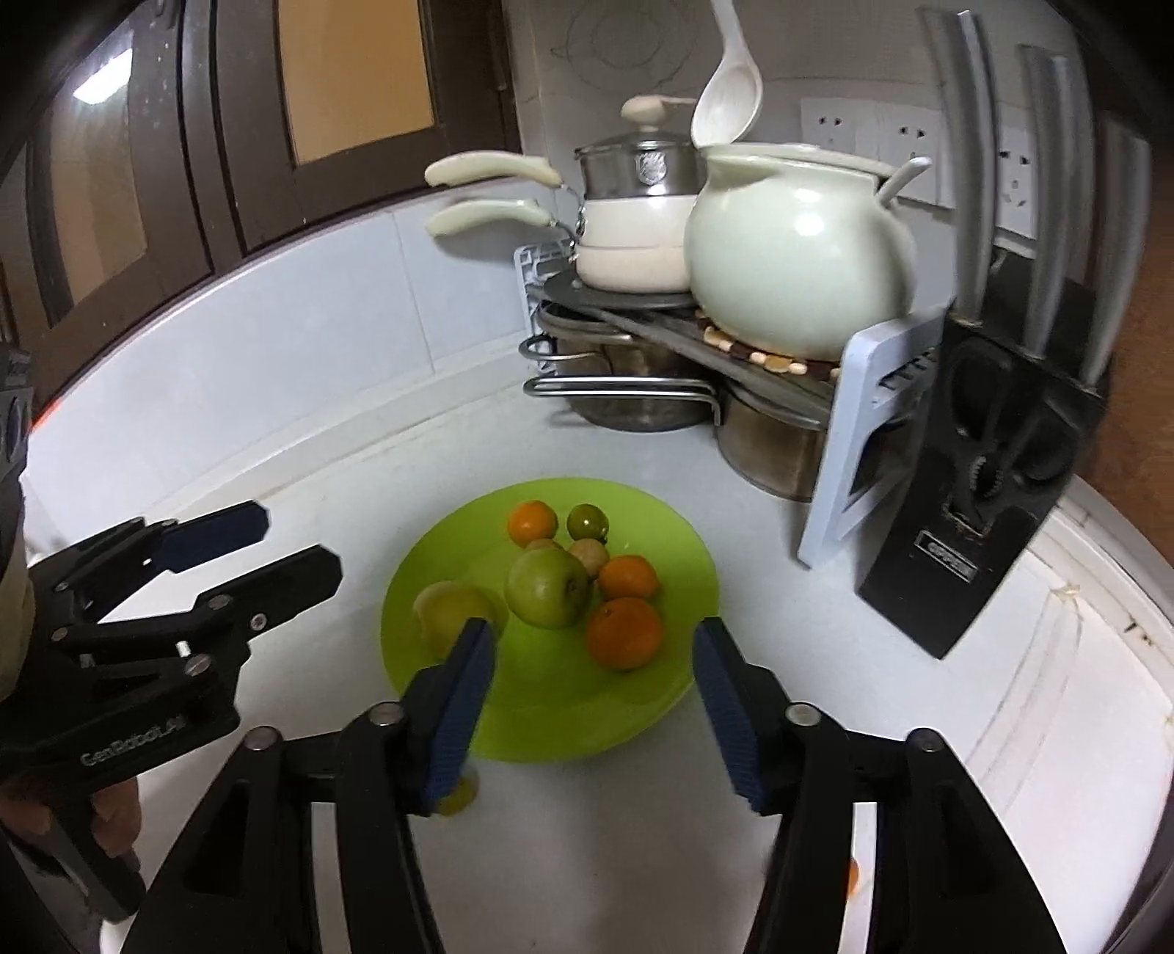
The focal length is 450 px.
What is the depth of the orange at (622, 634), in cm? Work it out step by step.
Actual span ≈ 4.2 cm
Opposite edges: (588, 652), (658, 617)
Apparent span = sqrt((658 - 588)^2 + (652 - 617)^2) = 78 px
Depth = focal length * actual span / apparent span = 450 * 4.2 / 78 = 24.2 cm
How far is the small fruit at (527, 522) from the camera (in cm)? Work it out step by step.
Actual span ≈ 3.6 cm
Opposite edges: (507, 529), (555, 514)
Apparent span = sqrt((555 - 507)^2 + (529 - 514)^2) = 50 px
Depth = focal length * actual span / apparent span = 450 * 3.6 / 50 = 32.4 cm
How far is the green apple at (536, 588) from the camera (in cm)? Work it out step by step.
Actual span ≈ 5.1 cm
Opposite edges: (504, 588), (591, 588)
Apparent span = 591 - 504 = 87 px
Depth = focal length * actual span / apparent span = 450 * 5.1 / 87 = 26.4 cm
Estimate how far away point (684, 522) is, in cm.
30.6
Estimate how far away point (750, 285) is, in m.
0.217
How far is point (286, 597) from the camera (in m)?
0.110
